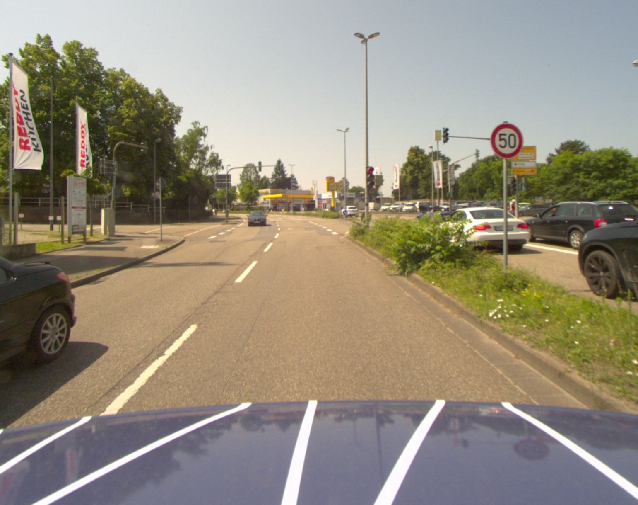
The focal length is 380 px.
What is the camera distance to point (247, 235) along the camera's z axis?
23.5 meters

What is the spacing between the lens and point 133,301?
722 cm

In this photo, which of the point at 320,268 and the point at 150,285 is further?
the point at 320,268

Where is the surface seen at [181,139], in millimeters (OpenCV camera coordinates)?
(-20775, -17180, 55224)

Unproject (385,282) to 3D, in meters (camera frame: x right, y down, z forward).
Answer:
(1.43, 0.62, 8.34)

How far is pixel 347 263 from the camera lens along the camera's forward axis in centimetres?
1109

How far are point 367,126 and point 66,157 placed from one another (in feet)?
117

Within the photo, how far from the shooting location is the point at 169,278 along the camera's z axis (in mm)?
9493

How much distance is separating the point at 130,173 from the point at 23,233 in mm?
24343

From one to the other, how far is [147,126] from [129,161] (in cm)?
487

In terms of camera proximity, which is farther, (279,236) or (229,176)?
(229,176)

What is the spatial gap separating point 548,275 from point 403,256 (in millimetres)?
3201

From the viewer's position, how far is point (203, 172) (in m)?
55.9

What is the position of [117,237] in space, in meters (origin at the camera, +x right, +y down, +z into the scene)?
(-11.17, -0.86, 20.74)

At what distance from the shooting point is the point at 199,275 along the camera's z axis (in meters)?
9.84

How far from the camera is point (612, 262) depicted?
575 centimetres

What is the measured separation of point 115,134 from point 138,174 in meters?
5.16

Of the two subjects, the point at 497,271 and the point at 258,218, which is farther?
the point at 258,218

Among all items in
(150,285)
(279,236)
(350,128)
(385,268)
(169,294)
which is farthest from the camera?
(350,128)

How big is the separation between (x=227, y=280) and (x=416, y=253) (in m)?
4.41

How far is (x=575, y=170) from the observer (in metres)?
54.8

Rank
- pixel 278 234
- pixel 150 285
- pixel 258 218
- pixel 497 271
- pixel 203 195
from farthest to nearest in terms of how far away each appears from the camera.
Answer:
pixel 203 195
pixel 258 218
pixel 278 234
pixel 150 285
pixel 497 271

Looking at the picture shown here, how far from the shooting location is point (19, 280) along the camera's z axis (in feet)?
12.5
